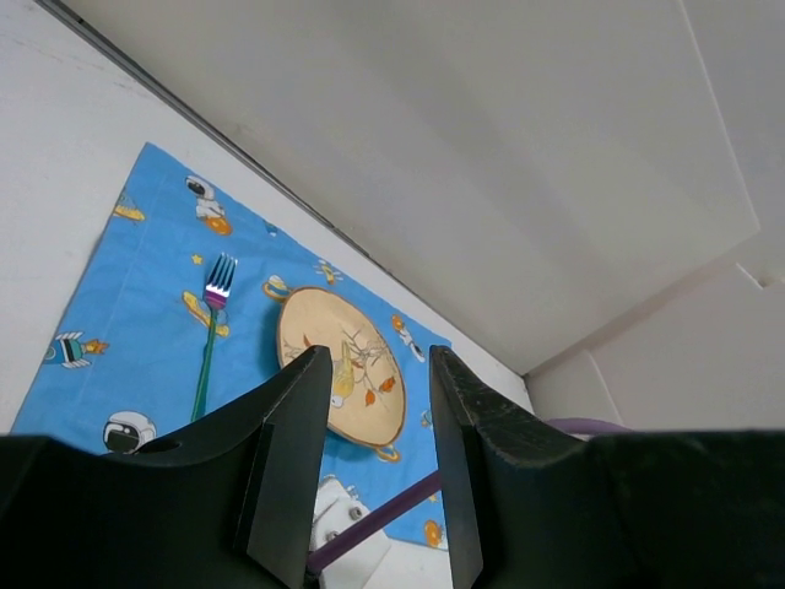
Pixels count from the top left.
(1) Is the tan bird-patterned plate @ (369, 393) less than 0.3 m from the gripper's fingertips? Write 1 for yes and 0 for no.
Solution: 0
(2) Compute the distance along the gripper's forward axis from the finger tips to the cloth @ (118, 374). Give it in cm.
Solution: That'd be 9.6 cm.
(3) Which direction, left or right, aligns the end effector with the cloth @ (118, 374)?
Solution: The cloth @ (118, 374)? left.
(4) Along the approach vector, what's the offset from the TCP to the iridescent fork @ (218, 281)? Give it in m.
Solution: Around 0.234 m to go.
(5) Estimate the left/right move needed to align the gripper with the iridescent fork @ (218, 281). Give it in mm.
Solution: 169 mm left, roughly.
